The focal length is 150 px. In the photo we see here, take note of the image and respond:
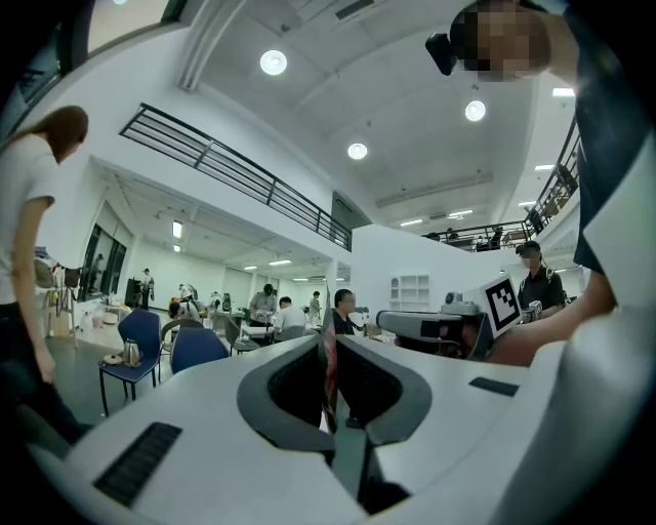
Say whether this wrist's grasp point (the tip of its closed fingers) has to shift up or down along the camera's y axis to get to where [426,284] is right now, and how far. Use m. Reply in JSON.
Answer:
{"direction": "down", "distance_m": 0.568}

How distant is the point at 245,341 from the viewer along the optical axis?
6.882 ft

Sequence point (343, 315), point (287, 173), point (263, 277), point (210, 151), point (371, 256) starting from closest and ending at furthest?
point (343, 315)
point (210, 151)
point (287, 173)
point (371, 256)
point (263, 277)

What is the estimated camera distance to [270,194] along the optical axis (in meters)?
3.364

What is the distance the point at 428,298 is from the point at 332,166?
211.90 inches

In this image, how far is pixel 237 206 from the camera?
2597 millimetres

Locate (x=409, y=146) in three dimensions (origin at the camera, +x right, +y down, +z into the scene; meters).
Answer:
(2.961, -4.178, 4.477)

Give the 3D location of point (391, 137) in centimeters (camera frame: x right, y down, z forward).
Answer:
(219.6, -428.8, 432.9)

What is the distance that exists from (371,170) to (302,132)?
10.677ft

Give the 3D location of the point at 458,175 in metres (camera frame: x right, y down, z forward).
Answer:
(5.743, -3.750, 5.088)

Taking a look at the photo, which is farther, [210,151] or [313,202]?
[313,202]

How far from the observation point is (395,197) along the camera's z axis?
7417mm

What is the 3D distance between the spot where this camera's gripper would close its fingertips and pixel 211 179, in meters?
3.321

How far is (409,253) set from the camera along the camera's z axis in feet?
13.920

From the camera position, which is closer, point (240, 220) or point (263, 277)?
point (240, 220)

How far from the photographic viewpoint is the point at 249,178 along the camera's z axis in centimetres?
288.1

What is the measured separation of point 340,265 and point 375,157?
4.422 m

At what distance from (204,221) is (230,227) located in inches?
27.10

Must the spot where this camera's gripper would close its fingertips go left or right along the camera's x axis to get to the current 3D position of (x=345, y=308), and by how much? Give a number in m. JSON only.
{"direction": "right", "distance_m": 0.198}

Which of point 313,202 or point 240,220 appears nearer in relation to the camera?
point 240,220

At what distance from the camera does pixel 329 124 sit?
4157mm

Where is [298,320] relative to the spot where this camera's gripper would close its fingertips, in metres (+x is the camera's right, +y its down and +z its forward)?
(-0.469, 0.892, 2.239)

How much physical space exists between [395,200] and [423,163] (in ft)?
8.387

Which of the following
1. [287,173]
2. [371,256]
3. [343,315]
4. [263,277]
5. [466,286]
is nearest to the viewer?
[343,315]

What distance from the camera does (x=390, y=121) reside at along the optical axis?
12.304ft

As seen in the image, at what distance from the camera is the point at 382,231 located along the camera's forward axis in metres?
5.047

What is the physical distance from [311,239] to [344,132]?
3.979m
